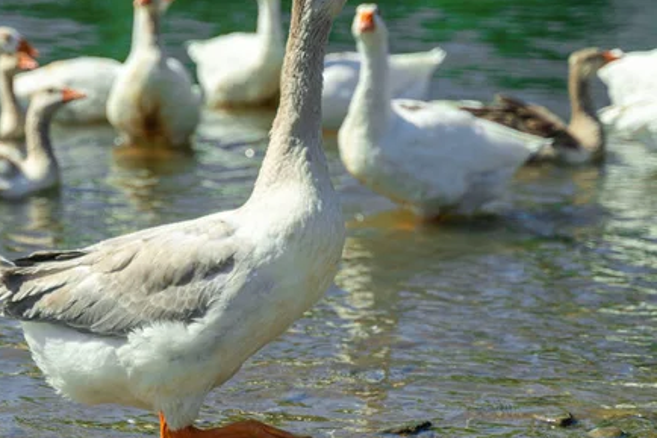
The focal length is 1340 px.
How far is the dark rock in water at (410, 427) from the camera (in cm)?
679.3
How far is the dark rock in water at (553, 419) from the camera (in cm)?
689.1
